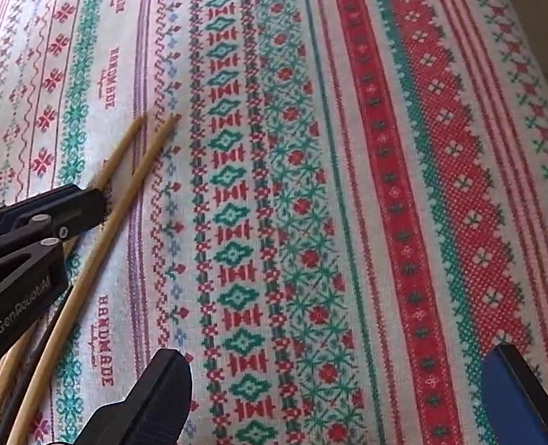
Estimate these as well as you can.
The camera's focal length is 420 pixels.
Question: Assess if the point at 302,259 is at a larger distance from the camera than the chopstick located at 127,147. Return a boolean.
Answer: false

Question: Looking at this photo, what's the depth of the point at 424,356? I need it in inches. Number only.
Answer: 6.4

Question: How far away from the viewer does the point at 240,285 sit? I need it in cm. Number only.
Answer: 19.7

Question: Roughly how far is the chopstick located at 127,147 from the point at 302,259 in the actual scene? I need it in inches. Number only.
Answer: 4.4

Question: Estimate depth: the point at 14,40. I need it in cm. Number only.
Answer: 31.1

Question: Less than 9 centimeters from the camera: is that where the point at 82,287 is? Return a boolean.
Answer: false

